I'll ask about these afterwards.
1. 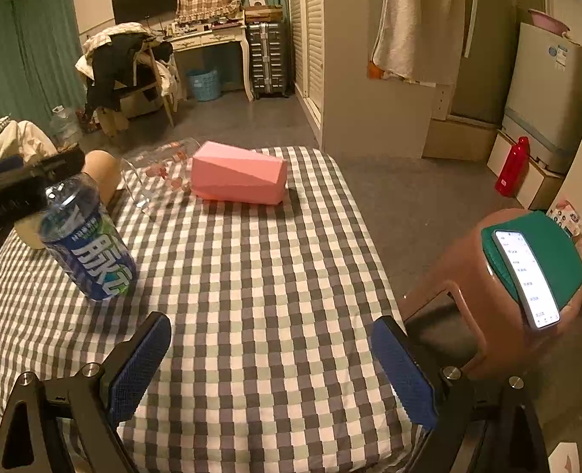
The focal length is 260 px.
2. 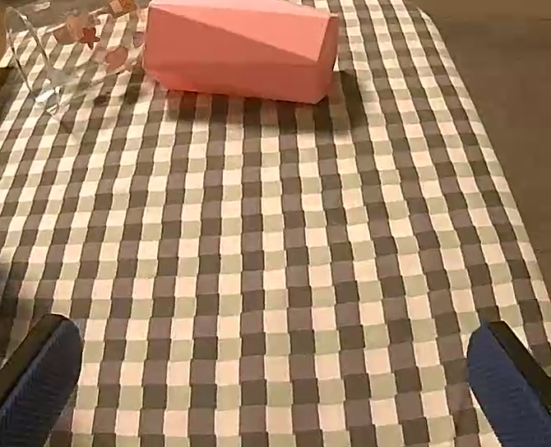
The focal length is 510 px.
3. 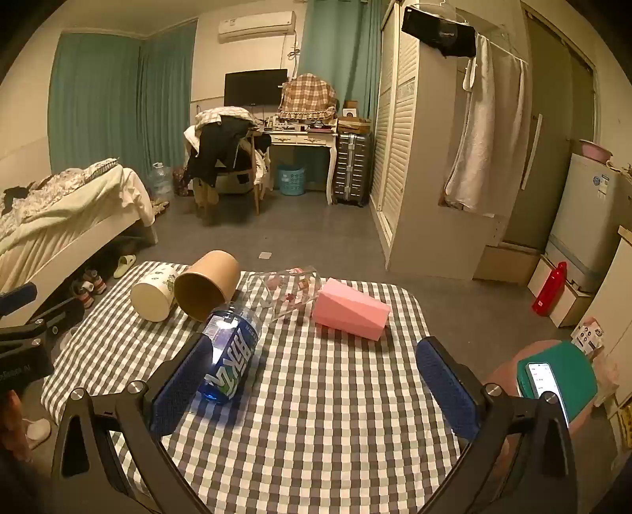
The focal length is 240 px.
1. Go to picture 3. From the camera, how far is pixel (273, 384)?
262 mm
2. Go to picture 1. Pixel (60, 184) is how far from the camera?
134 mm
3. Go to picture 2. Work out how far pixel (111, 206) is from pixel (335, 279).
116 mm
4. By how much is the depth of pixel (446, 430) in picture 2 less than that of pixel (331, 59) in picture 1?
795 mm
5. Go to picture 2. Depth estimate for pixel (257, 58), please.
246 mm
